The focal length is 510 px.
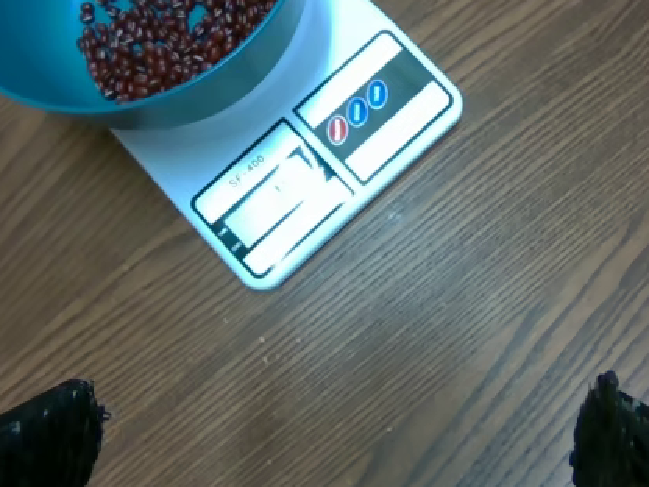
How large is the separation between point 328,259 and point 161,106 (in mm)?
118

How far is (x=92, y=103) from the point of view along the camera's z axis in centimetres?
25.2

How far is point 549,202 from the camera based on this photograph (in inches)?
10.40

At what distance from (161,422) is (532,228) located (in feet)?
0.73

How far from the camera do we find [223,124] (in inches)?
10.62

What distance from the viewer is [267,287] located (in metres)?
0.26

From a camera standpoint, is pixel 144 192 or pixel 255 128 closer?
pixel 255 128

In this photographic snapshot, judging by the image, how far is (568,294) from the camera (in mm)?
256

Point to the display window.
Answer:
(270, 195)

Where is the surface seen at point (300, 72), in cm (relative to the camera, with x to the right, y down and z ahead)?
(-1.3, -9.1, 26.9)

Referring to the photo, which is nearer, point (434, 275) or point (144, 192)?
point (434, 275)

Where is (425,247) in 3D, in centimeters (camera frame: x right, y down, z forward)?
(5.4, 0.2, 26.9)

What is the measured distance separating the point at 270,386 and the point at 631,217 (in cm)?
20.9

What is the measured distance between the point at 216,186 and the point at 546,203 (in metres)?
0.17

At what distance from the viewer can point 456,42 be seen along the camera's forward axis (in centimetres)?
28.5

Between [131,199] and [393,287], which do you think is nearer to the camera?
[393,287]

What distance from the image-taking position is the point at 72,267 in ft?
0.96

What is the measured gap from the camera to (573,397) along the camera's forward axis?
249 mm
